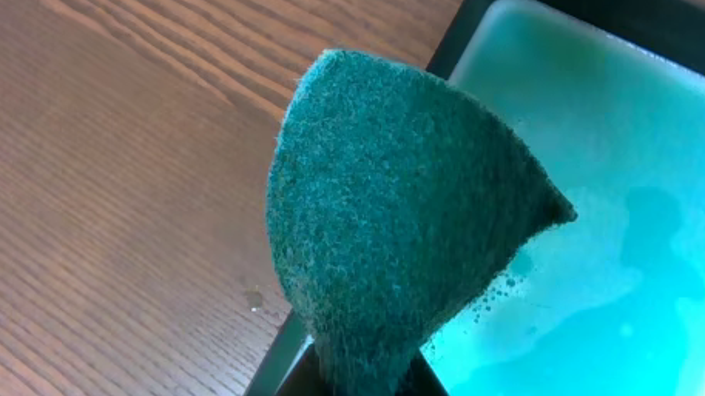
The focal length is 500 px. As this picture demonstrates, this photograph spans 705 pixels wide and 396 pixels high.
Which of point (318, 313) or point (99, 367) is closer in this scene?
point (318, 313)

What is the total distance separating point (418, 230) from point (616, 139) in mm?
207

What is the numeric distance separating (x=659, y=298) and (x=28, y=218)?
1.038 feet

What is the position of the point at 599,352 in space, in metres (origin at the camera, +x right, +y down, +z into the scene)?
(0.113, 0.070, 0.226)

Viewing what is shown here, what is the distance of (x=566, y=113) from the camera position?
9.62 inches

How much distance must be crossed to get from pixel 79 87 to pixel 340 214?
0.256m

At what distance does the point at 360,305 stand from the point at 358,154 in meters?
0.023

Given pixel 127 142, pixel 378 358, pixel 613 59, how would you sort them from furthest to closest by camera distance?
pixel 127 142
pixel 613 59
pixel 378 358

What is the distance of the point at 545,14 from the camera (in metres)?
0.250

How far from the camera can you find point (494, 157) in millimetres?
81

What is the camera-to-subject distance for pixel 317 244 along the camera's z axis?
7.4 cm

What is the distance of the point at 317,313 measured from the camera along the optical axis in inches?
2.87

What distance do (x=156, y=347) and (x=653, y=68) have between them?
0.281 m

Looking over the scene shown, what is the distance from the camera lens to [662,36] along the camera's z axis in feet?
0.759

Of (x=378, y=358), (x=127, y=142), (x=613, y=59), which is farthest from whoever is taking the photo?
(x=127, y=142)

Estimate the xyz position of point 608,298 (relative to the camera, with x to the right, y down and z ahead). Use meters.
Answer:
(0.119, 0.047, 0.230)

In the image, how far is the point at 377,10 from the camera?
266 mm

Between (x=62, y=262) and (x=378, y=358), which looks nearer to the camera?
(x=378, y=358)

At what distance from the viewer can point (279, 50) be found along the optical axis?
0.877 ft

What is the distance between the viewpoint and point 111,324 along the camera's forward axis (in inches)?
9.94

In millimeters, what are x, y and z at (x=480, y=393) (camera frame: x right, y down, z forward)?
(59, 89, 228)

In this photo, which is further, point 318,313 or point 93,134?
point 93,134

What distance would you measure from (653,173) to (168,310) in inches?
9.68
